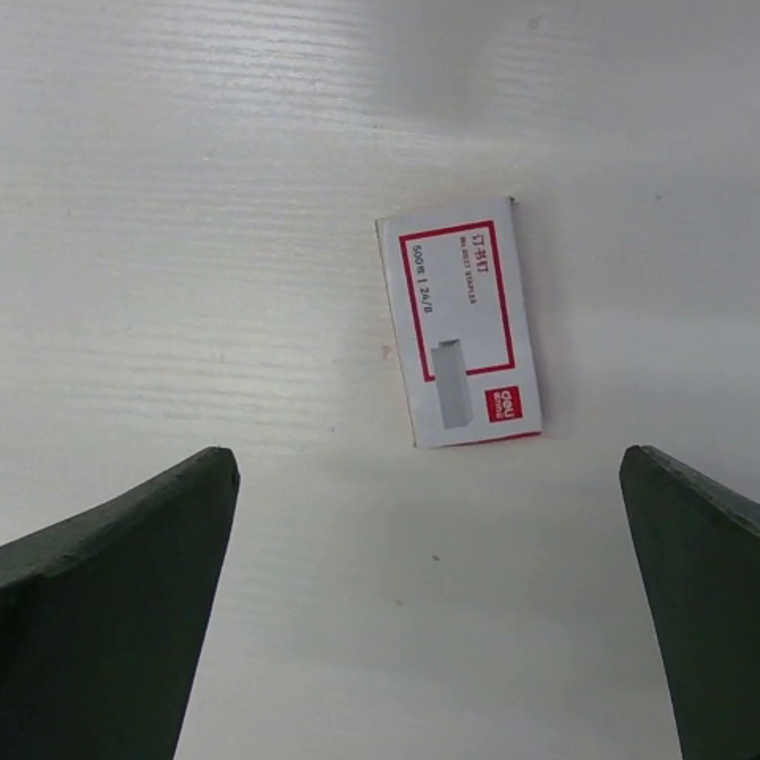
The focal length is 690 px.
The width across the box works out to 0.04 metres.
Along its longest axis, the box measures 0.07 metres.
